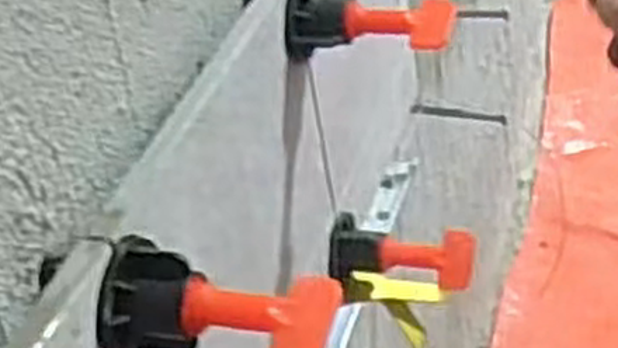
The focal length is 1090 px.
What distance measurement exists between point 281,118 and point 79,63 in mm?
104

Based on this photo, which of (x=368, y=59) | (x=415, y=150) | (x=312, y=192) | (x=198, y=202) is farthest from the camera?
(x=415, y=150)

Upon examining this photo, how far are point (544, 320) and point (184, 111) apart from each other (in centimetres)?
69.8

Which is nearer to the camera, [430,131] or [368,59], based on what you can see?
[368,59]

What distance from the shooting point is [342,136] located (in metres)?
0.467

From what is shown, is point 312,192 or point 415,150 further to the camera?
point 415,150

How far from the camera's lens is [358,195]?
0.501 m

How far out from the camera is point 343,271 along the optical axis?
0.460m

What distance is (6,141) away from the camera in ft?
0.912

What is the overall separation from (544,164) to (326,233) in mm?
705

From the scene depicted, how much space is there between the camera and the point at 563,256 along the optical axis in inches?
40.23

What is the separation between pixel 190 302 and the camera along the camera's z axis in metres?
0.285

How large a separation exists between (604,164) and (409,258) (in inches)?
27.67

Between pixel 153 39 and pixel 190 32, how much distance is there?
24 mm

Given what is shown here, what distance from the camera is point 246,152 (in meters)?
0.368

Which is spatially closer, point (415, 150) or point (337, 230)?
point (337, 230)

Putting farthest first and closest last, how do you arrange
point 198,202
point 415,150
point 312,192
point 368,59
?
point 415,150 → point 368,59 → point 312,192 → point 198,202

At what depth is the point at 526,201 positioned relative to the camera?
3.534ft

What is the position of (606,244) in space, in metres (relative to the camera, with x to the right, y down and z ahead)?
(0.285, 0.068, 1.030)

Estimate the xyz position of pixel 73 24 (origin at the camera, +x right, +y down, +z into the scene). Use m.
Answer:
(-0.065, -0.041, 0.302)

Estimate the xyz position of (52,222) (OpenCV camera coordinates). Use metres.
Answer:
(-0.069, 0.013, 0.300)

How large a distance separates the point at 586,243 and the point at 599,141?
151 millimetres

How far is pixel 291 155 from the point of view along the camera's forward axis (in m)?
0.407
